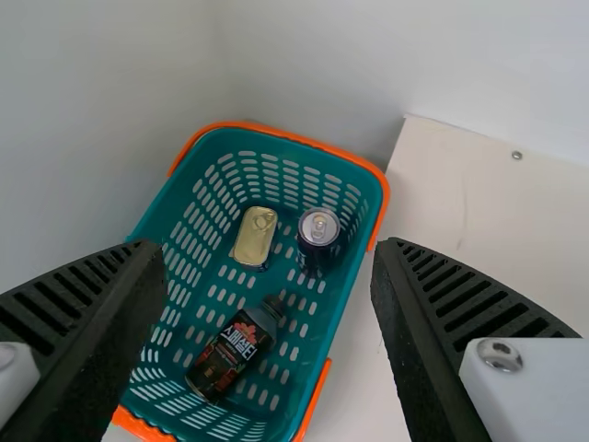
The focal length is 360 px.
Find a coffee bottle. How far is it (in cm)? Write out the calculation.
Location: (236, 351)
Edges: (194, 392), (274, 307)
Apparent size = √((274 − 194)² + (392 − 307)²) = 117 px
Physical size ≈ 15.1 cm
Distance = focal length × physical size ÷ apparent size = 360 × 15.1 ÷ 117 = 46.5 cm
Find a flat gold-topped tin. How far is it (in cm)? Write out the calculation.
Location: (255, 238)
Edges: (245, 264), (266, 207)
Apparent size = √((266 − 245)² + (264 − 207)²) = 61 px
Physical size ≈ 10.2 cm
Distance = focal length × physical size ÷ apparent size = 360 × 10.2 ÷ 61 = 60.2 cm
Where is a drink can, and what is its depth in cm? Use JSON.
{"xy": [318, 226], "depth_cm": 47.0}
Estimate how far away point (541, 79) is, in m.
0.438
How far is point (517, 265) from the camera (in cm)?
45.3
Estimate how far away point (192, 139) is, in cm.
47.6
